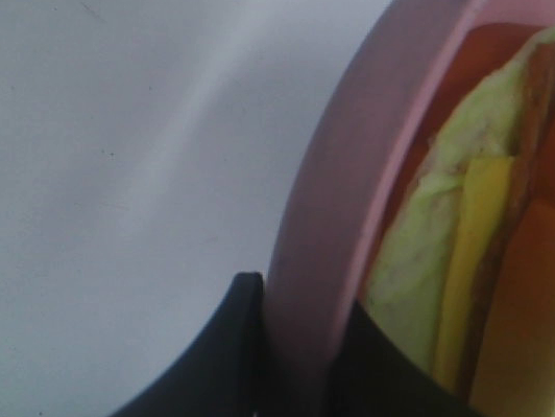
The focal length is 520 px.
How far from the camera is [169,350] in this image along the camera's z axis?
0.28m

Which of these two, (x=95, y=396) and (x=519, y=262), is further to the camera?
(x=95, y=396)

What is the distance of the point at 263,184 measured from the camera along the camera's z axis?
0.30m

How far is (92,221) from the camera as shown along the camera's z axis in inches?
9.62

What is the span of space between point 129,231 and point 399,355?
196 mm

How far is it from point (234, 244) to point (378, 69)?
22.0cm

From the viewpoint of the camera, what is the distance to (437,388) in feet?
0.24

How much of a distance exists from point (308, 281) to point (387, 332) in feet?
0.14

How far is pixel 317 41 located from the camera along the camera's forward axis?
1.035ft

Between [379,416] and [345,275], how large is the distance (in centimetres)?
2.1

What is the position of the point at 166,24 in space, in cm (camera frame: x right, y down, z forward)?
(-5.4, -9.0, 25.2)

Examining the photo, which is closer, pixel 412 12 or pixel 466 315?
pixel 412 12

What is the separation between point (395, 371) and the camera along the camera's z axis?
79 millimetres

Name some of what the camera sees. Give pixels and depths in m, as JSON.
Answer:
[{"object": "sandwich", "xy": [491, 258], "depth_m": 0.119}, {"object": "round pink plate", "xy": [366, 133], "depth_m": 0.082}]

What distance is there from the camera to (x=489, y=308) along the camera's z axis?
0.12m

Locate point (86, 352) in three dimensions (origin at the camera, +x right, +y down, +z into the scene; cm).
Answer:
(-9.0, 6.7, 25.3)

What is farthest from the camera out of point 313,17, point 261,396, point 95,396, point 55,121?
point 313,17

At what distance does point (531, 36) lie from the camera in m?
0.12
